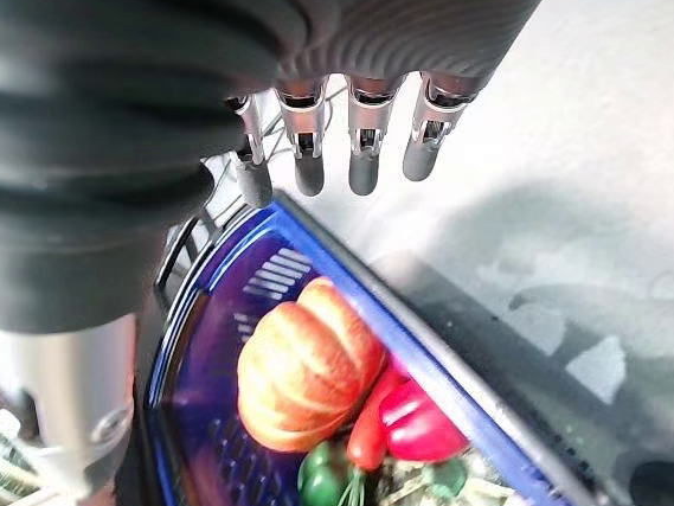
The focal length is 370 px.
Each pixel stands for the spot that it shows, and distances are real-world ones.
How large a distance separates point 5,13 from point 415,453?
418 millimetres

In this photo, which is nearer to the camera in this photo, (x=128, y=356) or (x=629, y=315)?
(x=128, y=356)

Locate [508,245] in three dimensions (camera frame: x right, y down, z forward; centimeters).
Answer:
(31.3, -1.2, 69.9)

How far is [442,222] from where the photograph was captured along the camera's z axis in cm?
80.8

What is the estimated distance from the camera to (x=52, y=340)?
0.069 m

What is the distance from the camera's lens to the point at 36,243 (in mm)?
60

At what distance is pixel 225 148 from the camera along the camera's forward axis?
0.244 ft

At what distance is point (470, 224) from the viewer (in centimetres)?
76.3

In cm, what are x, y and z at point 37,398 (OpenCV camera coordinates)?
(-5.8, 2.8, 7.1)

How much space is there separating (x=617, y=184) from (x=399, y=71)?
699 millimetres

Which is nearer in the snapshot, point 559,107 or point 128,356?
point 128,356

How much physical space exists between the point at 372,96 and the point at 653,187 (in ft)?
2.208

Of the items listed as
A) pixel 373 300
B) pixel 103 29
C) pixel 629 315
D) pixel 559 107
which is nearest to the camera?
pixel 103 29

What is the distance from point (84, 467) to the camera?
8.1 cm

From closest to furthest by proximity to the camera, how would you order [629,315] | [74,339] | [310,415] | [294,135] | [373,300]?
[74,339]
[294,135]
[373,300]
[310,415]
[629,315]

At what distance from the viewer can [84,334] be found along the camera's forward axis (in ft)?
0.237

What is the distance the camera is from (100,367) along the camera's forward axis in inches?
3.03

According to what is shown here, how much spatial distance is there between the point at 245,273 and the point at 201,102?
1.519 feet

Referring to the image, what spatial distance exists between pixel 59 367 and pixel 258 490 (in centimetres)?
44.8

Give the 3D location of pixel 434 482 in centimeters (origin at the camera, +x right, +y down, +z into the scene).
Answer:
(10.2, 24.2, 38.7)

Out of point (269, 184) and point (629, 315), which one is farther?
point (629, 315)

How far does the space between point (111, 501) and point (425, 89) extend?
439mm

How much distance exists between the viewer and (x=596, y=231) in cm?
62.4
